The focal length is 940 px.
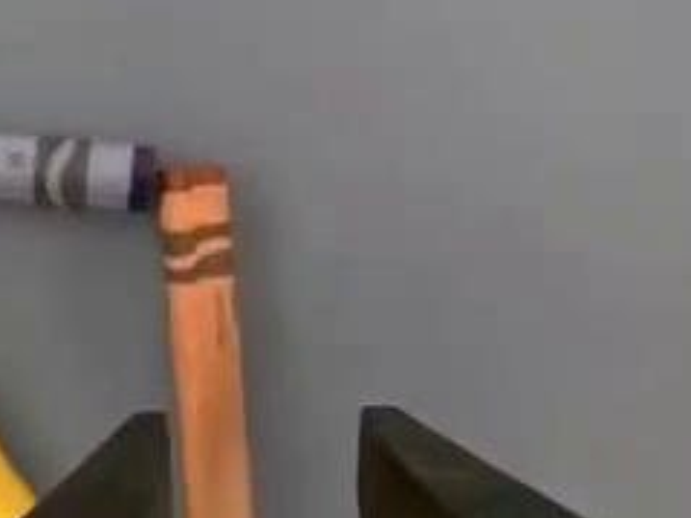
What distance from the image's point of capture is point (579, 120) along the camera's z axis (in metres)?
0.121

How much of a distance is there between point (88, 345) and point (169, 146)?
0.086 feet

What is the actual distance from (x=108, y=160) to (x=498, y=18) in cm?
4.9

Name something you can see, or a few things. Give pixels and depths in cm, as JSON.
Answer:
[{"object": "light orange crayon", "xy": [203, 397], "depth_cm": 11.0}]

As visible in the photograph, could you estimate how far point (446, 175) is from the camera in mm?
119

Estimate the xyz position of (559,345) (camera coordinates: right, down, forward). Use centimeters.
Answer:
(2.6, 1.1, 12.4)

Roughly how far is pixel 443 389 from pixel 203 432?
0.031m

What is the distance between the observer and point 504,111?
0.119 m

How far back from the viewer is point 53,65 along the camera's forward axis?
0.109 m

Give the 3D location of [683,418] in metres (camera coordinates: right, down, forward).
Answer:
(0.042, 0.020, 0.128)

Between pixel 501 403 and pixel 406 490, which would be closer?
pixel 406 490

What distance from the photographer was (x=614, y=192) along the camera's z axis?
12.3 centimetres

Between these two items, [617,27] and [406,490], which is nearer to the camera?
[406,490]

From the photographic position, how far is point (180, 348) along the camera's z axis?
0.109 m

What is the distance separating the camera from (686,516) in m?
0.130

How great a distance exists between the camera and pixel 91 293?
0.369ft
